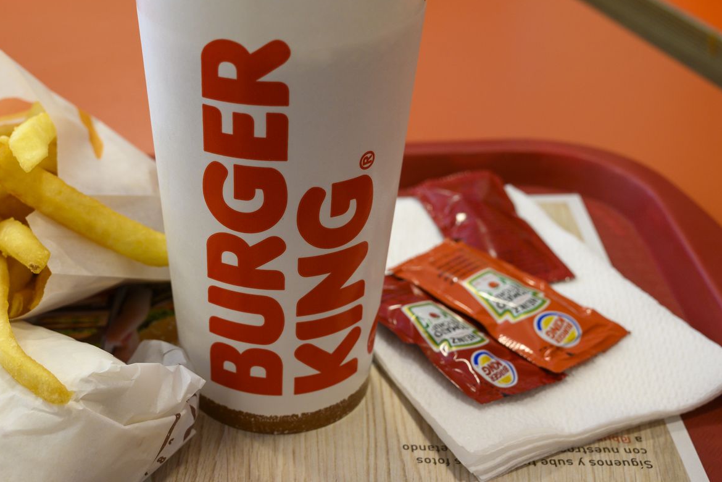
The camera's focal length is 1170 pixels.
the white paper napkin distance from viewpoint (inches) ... 15.6
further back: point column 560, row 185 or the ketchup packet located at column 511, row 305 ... point column 560, row 185
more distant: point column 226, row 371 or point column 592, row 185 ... point column 592, row 185
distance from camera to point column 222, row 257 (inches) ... 13.9
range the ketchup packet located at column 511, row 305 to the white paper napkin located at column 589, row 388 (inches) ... 1.6
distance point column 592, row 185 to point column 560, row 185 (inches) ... 0.6
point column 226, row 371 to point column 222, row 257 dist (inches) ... 1.9
